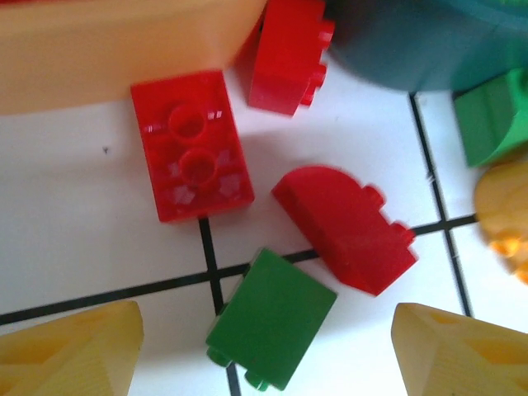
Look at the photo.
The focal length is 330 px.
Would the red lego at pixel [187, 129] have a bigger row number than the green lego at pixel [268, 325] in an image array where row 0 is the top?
no
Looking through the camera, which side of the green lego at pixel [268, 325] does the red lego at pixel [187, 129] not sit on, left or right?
right
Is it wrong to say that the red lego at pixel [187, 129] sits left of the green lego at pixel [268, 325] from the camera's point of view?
no
